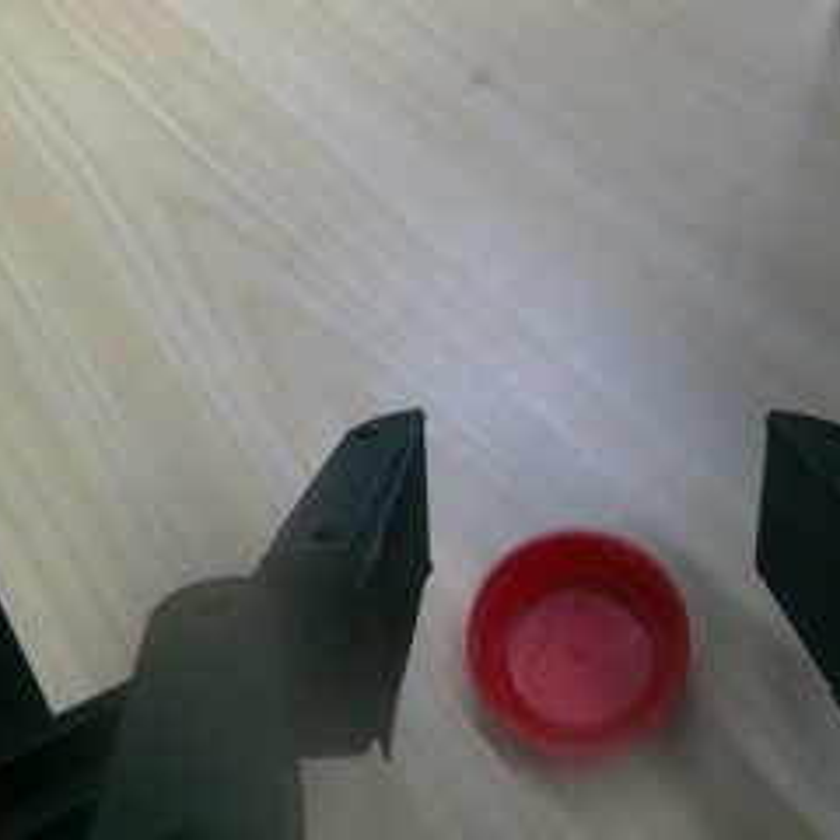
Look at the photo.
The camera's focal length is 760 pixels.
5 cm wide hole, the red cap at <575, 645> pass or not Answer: yes
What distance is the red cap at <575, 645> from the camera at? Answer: 12.0 cm
